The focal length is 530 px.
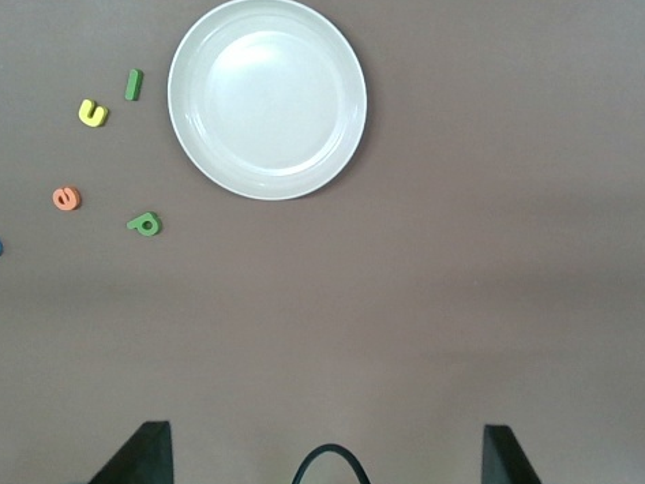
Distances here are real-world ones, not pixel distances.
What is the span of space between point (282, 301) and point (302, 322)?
0.034 m

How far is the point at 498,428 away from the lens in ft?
0.452

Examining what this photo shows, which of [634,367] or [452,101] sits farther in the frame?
[634,367]

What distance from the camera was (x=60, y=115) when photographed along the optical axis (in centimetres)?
58.1

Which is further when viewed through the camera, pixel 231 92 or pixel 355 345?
pixel 355 345

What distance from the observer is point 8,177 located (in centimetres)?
60.7

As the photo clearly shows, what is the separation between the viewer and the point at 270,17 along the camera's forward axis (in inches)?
20.64

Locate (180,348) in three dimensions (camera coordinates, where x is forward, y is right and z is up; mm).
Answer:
(655, -171, -129)

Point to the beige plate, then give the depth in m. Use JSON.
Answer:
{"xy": [269, 97], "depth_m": 0.554}

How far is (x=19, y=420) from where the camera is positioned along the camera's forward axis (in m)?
0.704

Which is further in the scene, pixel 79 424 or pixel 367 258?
pixel 79 424

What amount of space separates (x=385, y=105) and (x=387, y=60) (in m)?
0.045

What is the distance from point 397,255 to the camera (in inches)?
23.52

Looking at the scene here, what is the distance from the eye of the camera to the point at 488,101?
1.769 feet

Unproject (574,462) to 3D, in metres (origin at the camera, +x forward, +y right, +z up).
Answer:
(0.659, 0.330, -0.290)

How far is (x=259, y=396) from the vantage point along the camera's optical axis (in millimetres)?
665

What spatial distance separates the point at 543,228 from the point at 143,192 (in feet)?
1.465

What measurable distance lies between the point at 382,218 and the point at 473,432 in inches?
12.04
